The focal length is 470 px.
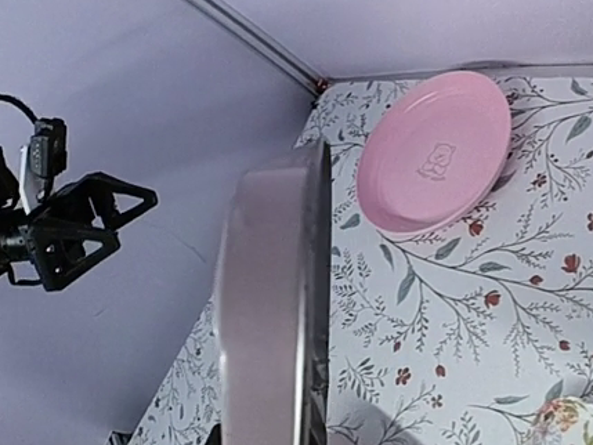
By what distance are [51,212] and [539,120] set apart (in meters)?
0.473

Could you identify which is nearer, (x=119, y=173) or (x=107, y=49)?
(x=107, y=49)

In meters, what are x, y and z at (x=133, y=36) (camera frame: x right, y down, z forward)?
(-0.247, -0.284, 0.652)

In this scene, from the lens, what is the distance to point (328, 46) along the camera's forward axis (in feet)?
2.194

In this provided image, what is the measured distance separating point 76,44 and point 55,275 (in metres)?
0.412

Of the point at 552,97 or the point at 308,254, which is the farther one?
the point at 552,97

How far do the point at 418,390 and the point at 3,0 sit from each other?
0.719 m

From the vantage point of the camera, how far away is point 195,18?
697mm

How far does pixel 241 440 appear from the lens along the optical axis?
0.209 feet

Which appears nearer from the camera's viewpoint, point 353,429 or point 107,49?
point 353,429

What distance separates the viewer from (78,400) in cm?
72.1

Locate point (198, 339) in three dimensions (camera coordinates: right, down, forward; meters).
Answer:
(-0.147, 0.179, 0.694)

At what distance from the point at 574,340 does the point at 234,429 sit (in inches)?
12.76

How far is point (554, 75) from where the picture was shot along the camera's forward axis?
41.0cm

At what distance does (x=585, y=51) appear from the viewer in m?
0.380

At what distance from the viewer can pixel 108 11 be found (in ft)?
2.044

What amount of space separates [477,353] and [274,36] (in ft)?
1.890

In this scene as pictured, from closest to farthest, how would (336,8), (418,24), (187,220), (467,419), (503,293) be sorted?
(467,419)
(503,293)
(418,24)
(336,8)
(187,220)

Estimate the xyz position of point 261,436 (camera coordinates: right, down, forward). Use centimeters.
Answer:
(-0.5, 3.1, 6.3)

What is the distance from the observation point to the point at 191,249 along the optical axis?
2.552 feet

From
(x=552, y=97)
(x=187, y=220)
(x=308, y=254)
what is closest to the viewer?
(x=308, y=254)

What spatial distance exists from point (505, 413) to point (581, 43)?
13.27 inches

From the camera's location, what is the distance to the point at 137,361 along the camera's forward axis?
2.515ft
